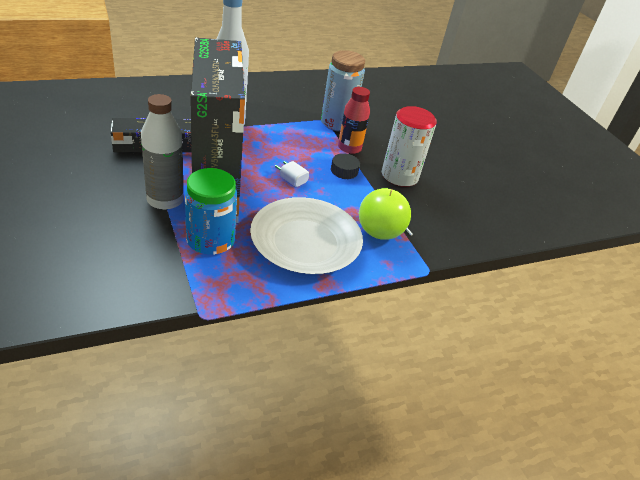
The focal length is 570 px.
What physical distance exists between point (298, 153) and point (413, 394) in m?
0.963

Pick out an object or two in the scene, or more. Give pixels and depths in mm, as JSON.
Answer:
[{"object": "box", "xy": [218, 107], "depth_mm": 707}, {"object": "cap", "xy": [345, 166], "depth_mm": 954}]

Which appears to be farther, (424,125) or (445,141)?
(445,141)

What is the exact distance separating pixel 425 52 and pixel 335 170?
2844 mm

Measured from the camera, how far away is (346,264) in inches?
30.74

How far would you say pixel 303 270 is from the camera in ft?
2.504

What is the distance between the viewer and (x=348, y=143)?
1009mm

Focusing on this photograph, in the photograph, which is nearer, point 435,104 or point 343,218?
point 343,218

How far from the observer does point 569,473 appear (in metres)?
1.558

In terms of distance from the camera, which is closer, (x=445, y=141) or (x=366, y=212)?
(x=366, y=212)

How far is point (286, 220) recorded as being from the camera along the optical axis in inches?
33.58

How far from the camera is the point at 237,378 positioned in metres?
1.633

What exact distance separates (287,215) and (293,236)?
0.042 meters

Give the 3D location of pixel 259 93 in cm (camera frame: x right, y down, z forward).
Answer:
(-12.1, -29.4, 113.9)

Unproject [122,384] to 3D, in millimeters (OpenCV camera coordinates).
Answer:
(-546, 399, 1569)

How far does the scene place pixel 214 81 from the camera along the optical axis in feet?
2.379

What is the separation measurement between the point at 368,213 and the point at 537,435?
3.779 ft

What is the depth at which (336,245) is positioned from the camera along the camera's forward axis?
0.830 meters
